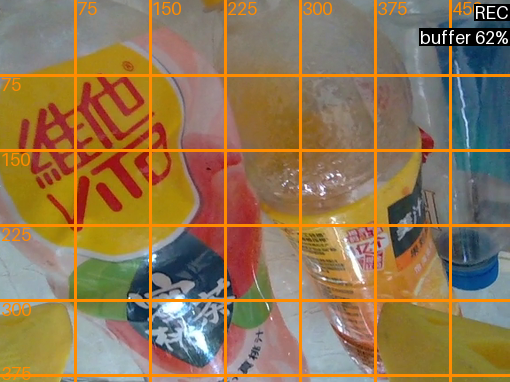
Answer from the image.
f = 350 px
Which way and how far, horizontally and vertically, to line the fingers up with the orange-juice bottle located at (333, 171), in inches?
1.3 inches to the right, 1.2 inches up
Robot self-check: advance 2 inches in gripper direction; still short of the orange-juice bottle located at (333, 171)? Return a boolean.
false
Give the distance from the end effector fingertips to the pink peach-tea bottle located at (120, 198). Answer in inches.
roughly 1.9 inches
